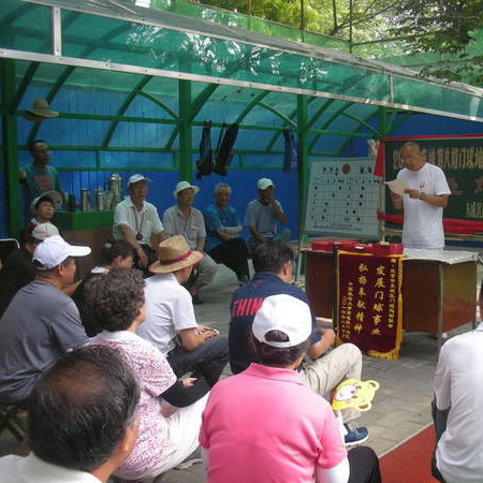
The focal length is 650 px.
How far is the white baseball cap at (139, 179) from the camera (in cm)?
637.4
